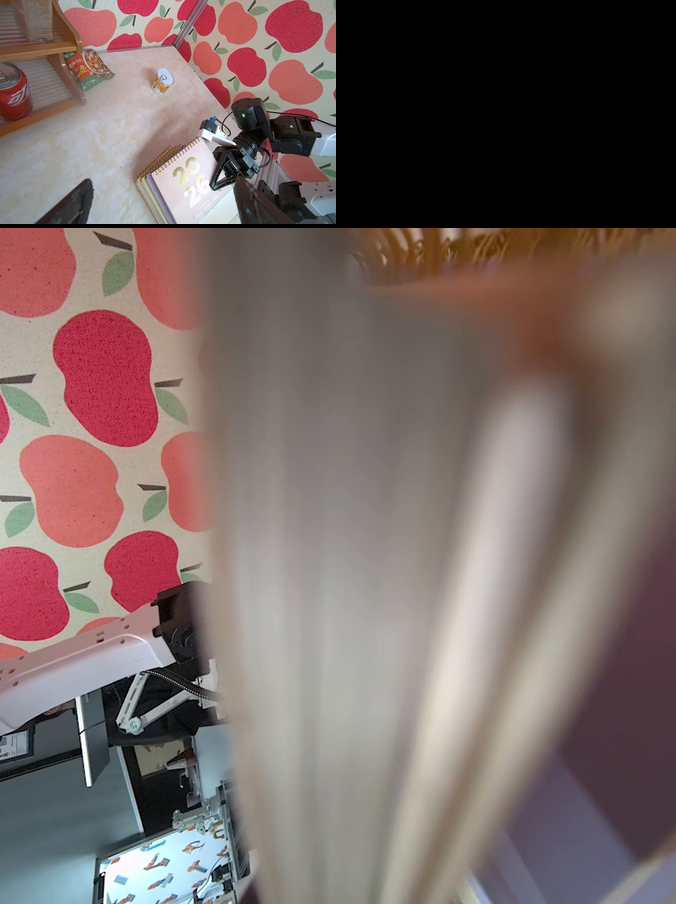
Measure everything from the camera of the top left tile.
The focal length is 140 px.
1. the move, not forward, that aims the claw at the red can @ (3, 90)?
Left 249mm, up 2mm.
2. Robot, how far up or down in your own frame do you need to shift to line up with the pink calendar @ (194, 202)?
Down 232mm.
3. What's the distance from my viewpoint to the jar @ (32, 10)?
216mm.
